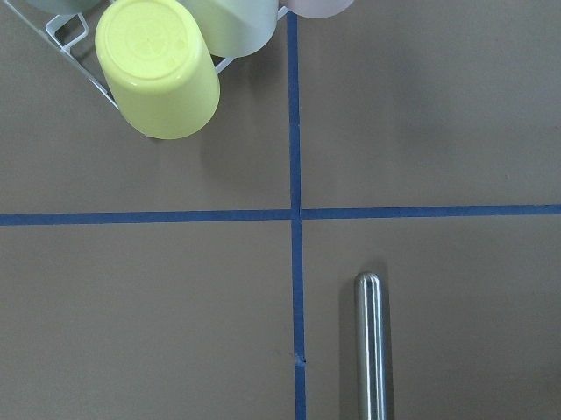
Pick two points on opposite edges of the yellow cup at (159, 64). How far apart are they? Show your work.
Real size: about 5.9 cm
Edge pixels: (108, 85), (205, 47)
Apparent size = sqrt((205 - 108)^2 + (85 - 47)^2) = 104 px
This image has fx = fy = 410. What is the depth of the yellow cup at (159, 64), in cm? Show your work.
Distance from the camera = focal length * real size / apparent size = 410 * 5.9 / 104 = 23.3 cm
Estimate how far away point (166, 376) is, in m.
0.370
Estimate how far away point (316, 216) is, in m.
0.382
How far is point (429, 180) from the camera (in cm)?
38.9
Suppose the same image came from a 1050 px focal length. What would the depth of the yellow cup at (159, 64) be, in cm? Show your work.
Distance from the camera = focal length * real size / apparent size = 1050 * 5.9 / 104 = 59.6 cm
